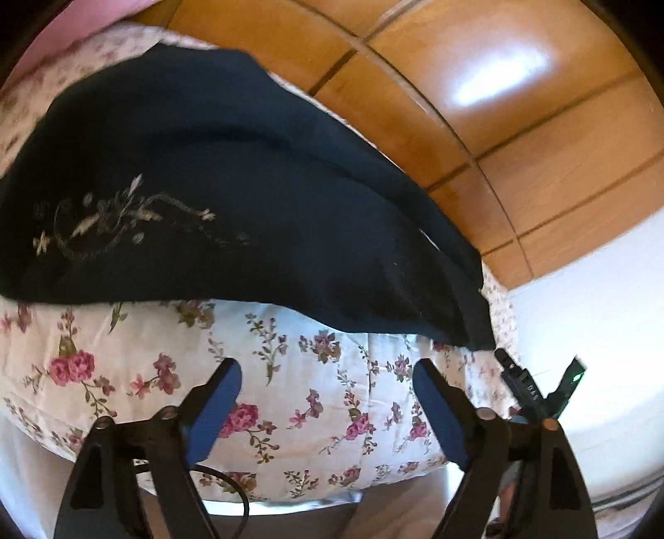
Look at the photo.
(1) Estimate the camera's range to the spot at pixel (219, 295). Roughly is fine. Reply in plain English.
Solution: The spot at pixel (219, 295) lies at roughly 0.16 metres from the camera.
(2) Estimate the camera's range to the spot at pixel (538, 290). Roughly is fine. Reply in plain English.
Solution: The z-distance from the camera to the spot at pixel (538, 290) is 0.90 metres.
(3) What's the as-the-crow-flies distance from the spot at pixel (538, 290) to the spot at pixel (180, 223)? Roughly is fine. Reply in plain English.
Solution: The direct distance between the spot at pixel (538, 290) and the spot at pixel (180, 223) works out to 1.33 metres.
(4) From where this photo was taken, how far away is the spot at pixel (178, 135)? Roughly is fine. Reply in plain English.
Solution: The spot at pixel (178, 135) appears at a camera distance of 0.17 metres.
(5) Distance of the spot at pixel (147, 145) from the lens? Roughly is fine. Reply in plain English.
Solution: Looking through the camera, the spot at pixel (147, 145) is about 0.15 metres away.
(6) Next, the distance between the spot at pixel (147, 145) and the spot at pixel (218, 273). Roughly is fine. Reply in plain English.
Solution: distance from the spot at pixel (147, 145) to the spot at pixel (218, 273) is roughly 0.14 metres
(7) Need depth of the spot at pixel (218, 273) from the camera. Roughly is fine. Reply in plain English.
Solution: The spot at pixel (218, 273) has a depth from the camera of 0.16 metres.
